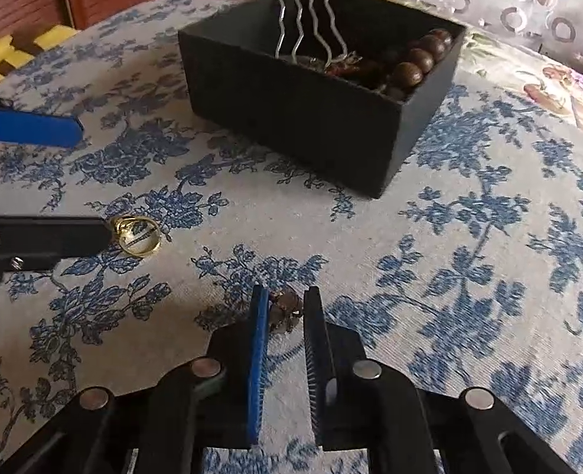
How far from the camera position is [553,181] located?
0.18m

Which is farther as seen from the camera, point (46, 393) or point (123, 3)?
point (123, 3)

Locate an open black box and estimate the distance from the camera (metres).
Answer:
[300, 116], 0.159 metres

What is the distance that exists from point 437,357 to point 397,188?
87 mm

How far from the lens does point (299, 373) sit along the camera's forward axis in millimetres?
125

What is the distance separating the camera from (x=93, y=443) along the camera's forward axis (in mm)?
53

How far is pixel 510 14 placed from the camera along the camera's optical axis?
1.40m

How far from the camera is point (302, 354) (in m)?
0.13

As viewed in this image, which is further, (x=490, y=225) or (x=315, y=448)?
(x=490, y=225)

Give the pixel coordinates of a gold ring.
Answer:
(136,235)

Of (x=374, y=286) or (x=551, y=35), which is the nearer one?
(x=374, y=286)

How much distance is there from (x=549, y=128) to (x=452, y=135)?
0.318 feet

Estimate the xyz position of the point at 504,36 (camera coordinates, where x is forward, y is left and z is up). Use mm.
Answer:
(1505, -1166, 1054)

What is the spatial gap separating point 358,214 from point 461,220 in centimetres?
5.3

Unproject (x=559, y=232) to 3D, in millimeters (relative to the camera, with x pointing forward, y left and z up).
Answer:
(162, -149, -1)

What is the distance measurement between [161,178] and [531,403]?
20.3 centimetres

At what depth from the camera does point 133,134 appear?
201 millimetres

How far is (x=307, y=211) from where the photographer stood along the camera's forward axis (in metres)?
0.17

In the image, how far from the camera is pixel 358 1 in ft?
0.69
